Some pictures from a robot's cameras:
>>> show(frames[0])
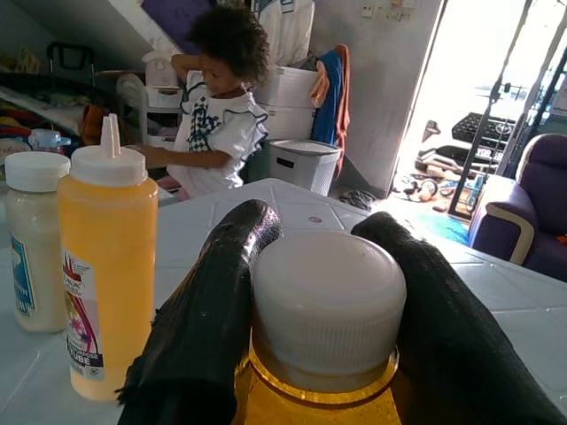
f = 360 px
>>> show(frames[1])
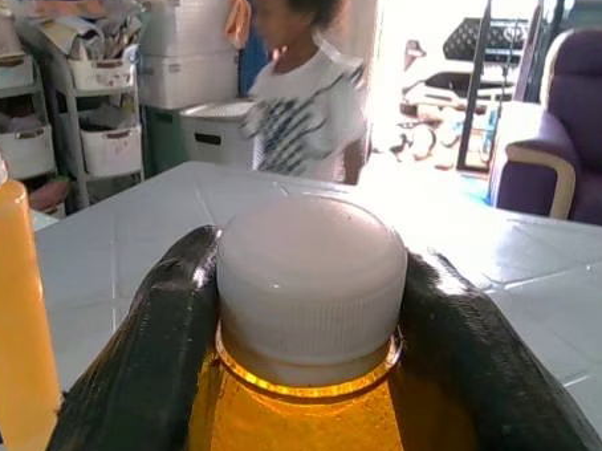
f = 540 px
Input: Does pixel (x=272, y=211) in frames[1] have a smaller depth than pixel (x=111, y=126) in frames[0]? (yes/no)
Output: Yes
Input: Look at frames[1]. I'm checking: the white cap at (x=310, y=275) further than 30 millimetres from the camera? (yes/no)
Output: Yes
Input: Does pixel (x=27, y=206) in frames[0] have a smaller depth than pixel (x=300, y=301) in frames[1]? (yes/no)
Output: No
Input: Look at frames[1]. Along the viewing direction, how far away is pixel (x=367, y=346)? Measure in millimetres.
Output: 76 millimetres
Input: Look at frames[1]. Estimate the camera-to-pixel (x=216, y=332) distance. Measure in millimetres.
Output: 77 millimetres
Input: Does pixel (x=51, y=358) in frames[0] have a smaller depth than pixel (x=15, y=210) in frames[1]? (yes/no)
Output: No
